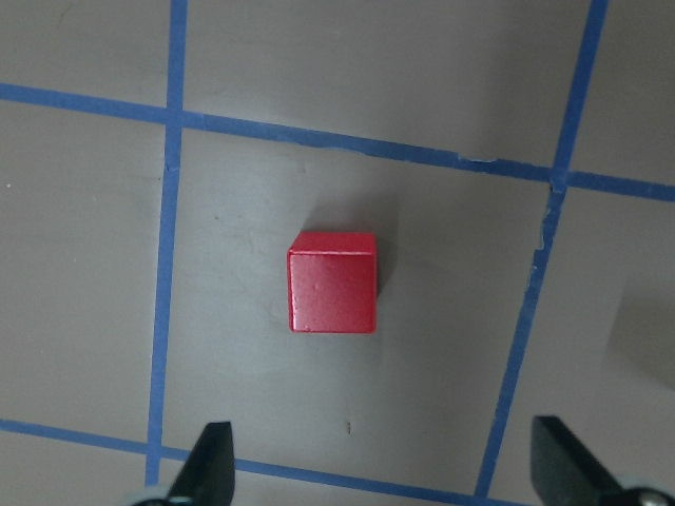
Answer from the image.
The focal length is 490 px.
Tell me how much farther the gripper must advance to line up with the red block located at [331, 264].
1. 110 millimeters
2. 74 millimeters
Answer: 1
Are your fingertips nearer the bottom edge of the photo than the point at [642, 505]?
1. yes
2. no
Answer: 2
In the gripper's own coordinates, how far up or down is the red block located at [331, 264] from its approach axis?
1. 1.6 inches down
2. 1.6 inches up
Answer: 2
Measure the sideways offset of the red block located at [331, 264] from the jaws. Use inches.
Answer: 0.7 inches to the left.
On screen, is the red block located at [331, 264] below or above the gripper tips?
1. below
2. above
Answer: 2
